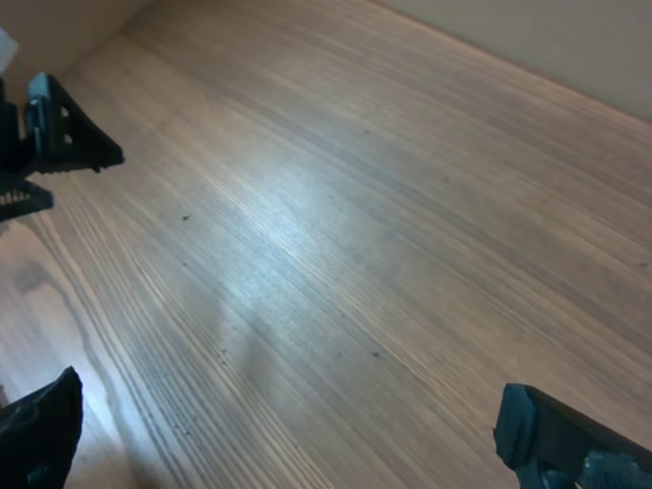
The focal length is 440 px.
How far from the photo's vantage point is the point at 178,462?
1.397 feet

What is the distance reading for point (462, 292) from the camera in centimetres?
45.7

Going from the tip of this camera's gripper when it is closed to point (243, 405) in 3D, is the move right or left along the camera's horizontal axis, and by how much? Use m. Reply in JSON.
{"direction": "left", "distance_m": 0.077}

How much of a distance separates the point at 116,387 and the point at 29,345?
0.140 metres

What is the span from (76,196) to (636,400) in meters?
0.683

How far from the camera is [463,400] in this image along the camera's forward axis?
0.414 m

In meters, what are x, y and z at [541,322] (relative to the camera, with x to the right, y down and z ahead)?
(0.205, 0.075, 0.434)

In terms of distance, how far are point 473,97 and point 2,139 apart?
1.661 feet

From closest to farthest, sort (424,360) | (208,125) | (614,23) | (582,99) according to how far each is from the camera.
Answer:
(424,360), (614,23), (582,99), (208,125)

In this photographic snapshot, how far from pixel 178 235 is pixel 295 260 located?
15.8 centimetres

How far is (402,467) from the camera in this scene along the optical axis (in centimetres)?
39.6

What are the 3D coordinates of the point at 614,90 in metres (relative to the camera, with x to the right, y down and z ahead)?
(0.323, -0.173, 0.514)

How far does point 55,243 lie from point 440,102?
0.542m

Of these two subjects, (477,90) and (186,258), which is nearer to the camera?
(186,258)

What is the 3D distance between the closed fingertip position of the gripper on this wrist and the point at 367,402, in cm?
35.3

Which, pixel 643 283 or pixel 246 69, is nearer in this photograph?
pixel 643 283

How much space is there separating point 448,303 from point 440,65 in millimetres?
331

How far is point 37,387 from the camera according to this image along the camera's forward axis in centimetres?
48.3

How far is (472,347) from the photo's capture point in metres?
0.433

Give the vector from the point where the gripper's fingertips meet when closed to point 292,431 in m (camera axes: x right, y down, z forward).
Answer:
(-0.026, 0.145, 0.328)

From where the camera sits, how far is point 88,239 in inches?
22.16

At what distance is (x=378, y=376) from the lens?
1.423ft

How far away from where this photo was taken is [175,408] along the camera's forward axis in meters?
0.449

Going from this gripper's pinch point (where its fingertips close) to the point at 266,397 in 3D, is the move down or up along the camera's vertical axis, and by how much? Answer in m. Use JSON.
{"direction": "down", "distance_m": 0.119}

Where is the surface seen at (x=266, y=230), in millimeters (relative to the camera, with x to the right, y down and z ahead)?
(-72, -17, 526)

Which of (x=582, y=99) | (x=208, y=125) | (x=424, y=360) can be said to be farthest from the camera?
(x=208, y=125)

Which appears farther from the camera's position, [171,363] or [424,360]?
[171,363]
